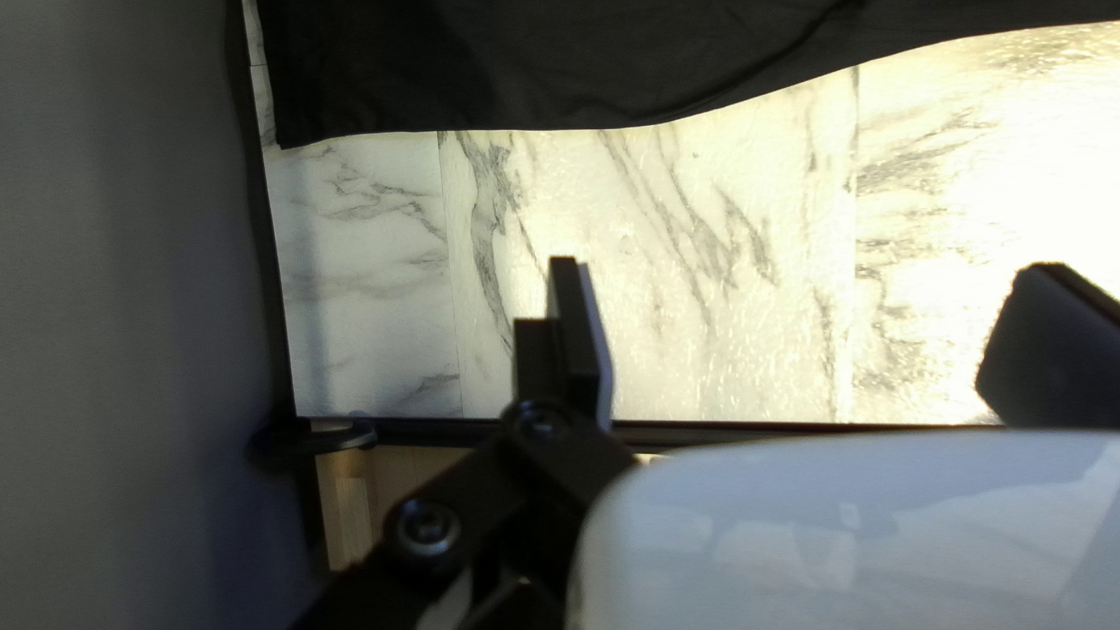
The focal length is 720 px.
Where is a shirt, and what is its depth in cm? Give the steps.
Location: (645, 34)
Edge pixels: (264, 30), (1008, 30)
Apparent size = 1008 - 264 = 744 px
Physical size ≈ 53.6 cm
Distance from the camera = focal length · physical size / apparent size = 720 · 53.6 / 744 = 51.9 cm
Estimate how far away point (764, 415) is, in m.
0.56
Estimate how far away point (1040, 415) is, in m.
0.13
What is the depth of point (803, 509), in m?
0.07
